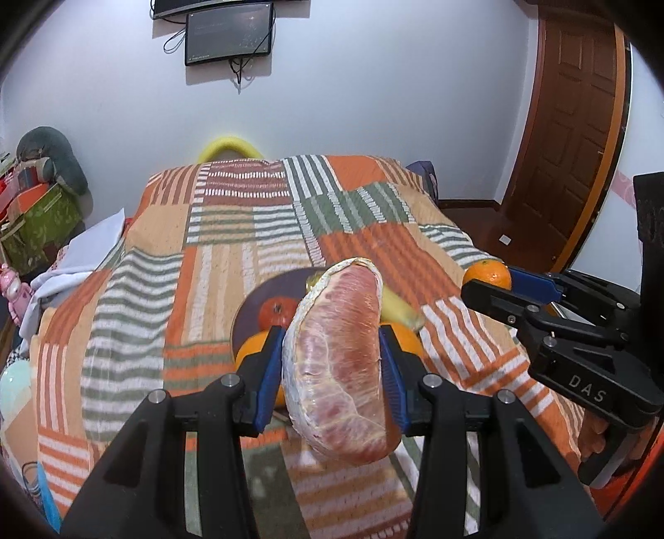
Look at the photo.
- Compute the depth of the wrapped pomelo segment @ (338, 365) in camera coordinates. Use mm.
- 95 mm
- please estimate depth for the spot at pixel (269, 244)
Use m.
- 0.397 m
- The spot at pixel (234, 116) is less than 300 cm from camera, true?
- yes
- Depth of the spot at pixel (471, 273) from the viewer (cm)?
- 14.1 cm
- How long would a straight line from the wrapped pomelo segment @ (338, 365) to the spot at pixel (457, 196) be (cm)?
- 203.2 cm
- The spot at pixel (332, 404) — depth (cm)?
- 8.5 cm
